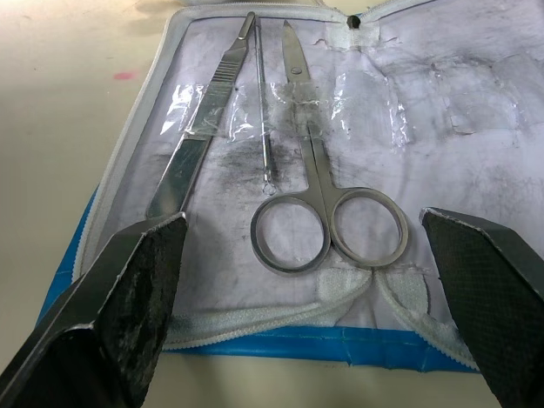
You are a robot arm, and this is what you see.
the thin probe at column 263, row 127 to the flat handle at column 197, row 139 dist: 2.4 cm.
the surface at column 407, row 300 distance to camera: 8.7 cm.
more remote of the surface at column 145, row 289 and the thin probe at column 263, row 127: The thin probe at column 263, row 127.
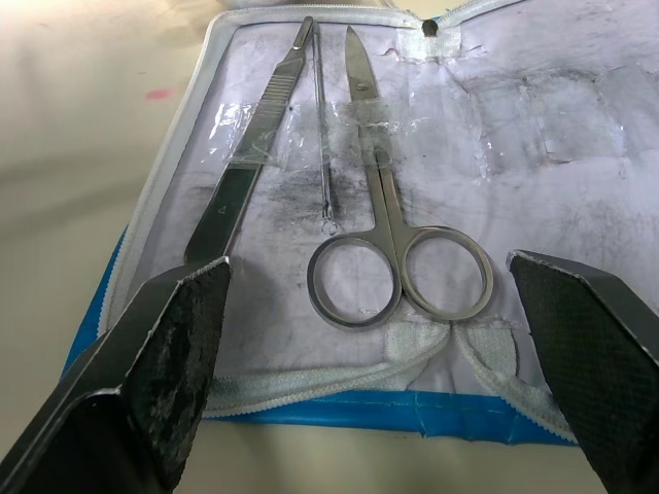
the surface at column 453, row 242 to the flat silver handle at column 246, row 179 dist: 6.0 cm.
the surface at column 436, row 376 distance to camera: 8.6 cm.
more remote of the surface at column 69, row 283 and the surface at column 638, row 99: The surface at column 638, row 99.
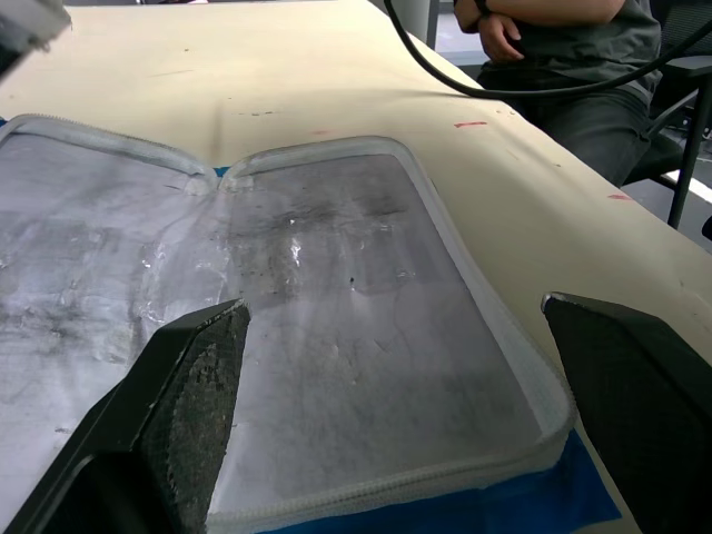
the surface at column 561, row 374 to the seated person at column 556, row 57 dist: 94.5 cm.
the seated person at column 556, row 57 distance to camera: 86.3 cm.
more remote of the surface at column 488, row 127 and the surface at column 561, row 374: The surface at column 488, row 127.
